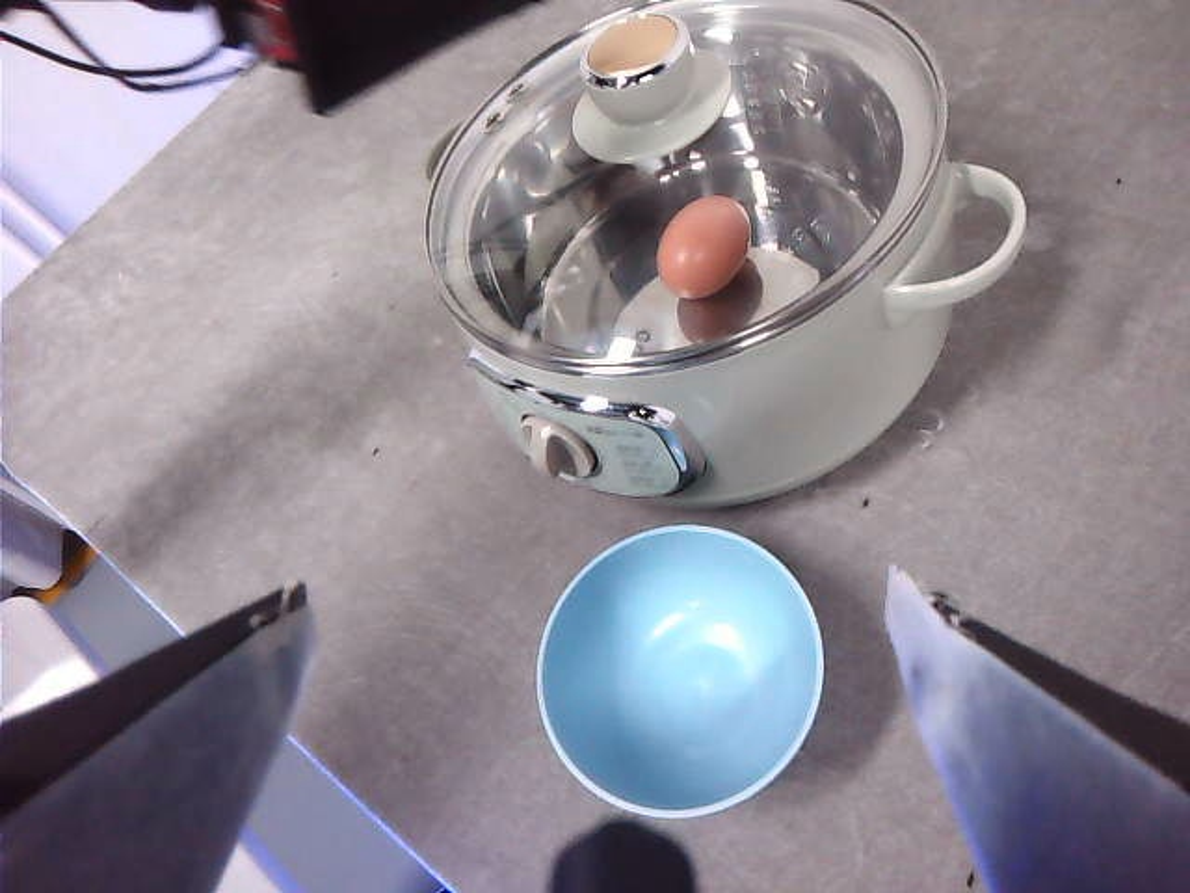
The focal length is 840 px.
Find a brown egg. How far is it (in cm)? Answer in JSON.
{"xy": [705, 248], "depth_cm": 41.9}
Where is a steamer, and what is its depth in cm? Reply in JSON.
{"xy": [819, 412], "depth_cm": 35.9}
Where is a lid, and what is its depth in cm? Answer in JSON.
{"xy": [819, 131], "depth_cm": 42.6}
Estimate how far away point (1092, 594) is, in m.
0.36
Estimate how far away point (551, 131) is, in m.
0.45
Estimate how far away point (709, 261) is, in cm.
42.0
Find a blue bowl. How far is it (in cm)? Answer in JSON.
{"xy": [679, 666], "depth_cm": 39.1}
